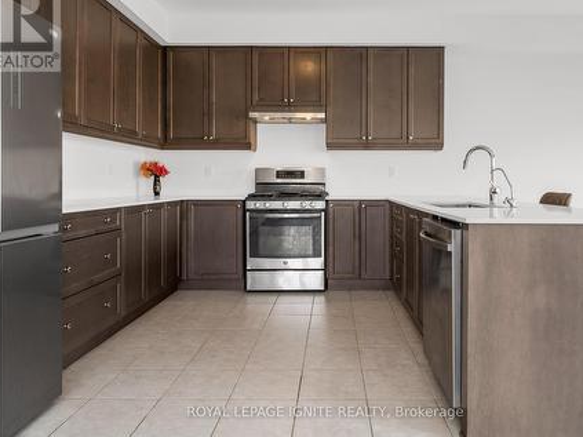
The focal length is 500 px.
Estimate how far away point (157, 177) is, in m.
5.02
